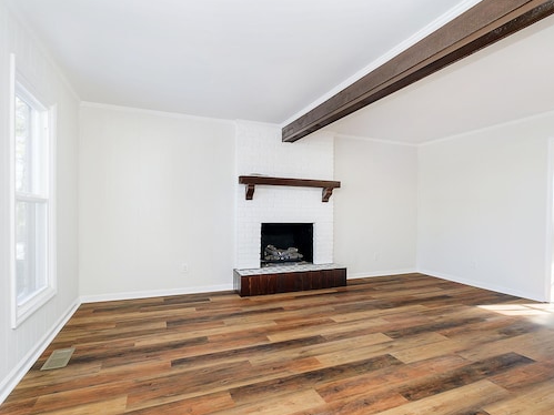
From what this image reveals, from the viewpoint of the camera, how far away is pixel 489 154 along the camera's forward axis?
4659mm

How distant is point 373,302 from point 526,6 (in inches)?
129

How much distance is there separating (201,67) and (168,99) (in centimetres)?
109

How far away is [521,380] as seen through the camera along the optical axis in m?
2.06

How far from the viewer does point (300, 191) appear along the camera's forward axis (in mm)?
5003

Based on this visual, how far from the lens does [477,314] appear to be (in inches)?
135

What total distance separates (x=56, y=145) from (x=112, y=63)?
93 cm

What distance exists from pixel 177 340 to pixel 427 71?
121 inches

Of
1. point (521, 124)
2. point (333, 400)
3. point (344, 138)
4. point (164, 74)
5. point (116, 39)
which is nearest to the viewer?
point (333, 400)

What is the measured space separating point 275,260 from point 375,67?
325cm

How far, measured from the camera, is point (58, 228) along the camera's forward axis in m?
3.23

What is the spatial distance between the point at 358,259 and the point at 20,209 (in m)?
4.53

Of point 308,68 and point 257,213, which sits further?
point 257,213

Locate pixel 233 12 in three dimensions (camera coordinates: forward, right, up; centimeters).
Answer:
(218, -28, 130)

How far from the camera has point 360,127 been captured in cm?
486

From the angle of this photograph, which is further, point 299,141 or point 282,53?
point 299,141

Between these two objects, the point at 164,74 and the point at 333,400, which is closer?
the point at 333,400

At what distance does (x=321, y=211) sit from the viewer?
16.7 ft

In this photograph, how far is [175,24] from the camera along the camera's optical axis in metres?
2.35

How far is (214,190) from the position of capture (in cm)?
466

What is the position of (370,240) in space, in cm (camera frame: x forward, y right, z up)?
(555, 169, -59)

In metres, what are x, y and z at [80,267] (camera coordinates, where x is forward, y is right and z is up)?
(4.10, -2.40, -0.75)

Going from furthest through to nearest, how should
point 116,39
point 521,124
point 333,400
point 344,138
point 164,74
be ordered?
point 344,138
point 521,124
point 164,74
point 116,39
point 333,400
